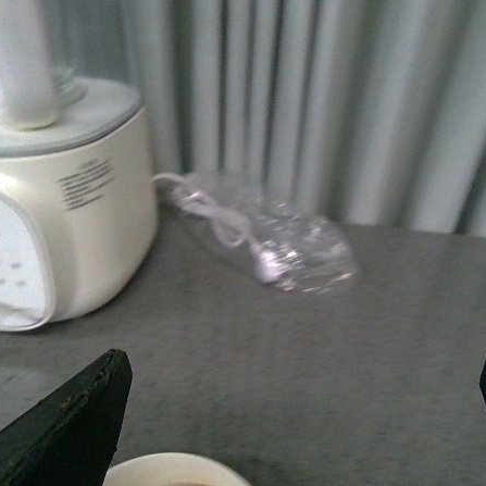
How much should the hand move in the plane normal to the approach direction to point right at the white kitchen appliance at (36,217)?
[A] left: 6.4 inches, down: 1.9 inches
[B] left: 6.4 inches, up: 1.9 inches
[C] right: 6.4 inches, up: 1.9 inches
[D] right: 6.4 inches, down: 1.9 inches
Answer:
A
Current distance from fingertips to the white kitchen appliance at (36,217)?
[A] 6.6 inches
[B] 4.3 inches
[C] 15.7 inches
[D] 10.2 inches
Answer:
D
